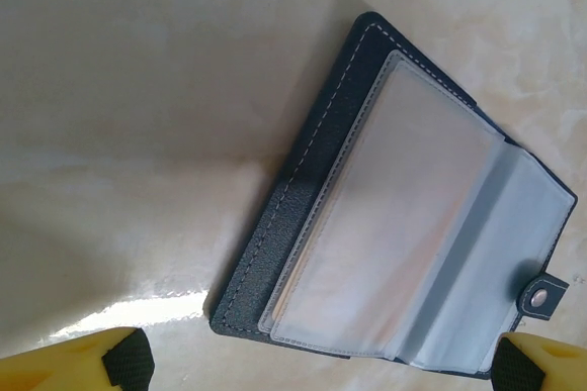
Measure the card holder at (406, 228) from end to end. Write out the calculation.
Real span ≈ 10.2 cm
Opposite edges: (344, 356), (472, 100)
Span in the image = √((472 - 344)² + (356 - 100)²) = 286 px
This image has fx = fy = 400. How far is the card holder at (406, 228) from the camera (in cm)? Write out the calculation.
Distance = focal length · real span / span in the image = 400 · 10.2 / 286 = 14.3 cm
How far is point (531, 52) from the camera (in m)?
0.16
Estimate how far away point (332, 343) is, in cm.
13.7
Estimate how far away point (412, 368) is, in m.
0.18
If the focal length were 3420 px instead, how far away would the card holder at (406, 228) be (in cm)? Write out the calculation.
Distance = focal length · real span / span in the image = 3420 · 10.2 / 286 = 122.0 cm
